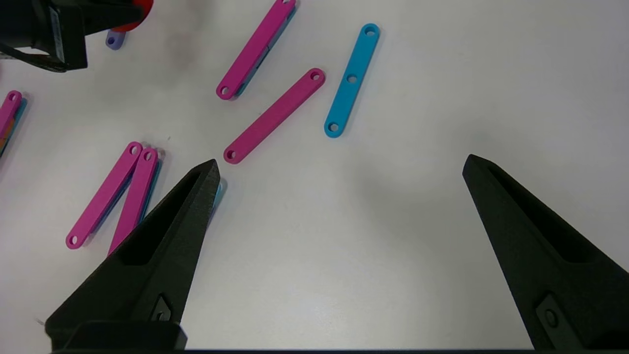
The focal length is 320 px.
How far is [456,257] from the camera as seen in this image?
0.258m

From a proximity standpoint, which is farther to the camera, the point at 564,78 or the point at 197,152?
the point at 197,152

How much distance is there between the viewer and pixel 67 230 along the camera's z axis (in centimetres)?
34.8

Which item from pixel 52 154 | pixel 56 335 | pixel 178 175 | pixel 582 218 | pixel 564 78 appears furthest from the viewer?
pixel 52 154

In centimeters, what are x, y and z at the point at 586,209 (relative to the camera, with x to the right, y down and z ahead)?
(20.9, 2.2, 24.5)

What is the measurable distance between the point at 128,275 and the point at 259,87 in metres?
0.282

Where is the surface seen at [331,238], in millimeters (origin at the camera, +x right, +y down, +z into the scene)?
(13, 50, 283)

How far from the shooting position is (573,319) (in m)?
0.070

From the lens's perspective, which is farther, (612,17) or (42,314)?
(42,314)

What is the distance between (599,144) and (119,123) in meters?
0.464

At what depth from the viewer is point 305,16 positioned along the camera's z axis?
33.4 cm

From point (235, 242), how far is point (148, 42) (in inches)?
10.31

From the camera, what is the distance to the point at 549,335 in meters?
0.078

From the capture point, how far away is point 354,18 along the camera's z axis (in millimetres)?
321

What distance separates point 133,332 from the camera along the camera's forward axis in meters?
0.061

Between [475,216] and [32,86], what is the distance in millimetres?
532

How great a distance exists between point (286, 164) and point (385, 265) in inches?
5.04

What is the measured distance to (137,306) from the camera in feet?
0.221

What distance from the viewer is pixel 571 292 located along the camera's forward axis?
70 mm

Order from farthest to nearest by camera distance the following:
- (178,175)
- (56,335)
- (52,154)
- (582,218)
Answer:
(52,154), (178,175), (582,218), (56,335)

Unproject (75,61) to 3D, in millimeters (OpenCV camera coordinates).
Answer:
(-180, -89, 236)

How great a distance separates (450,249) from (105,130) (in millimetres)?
382

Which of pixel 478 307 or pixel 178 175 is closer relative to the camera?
pixel 478 307
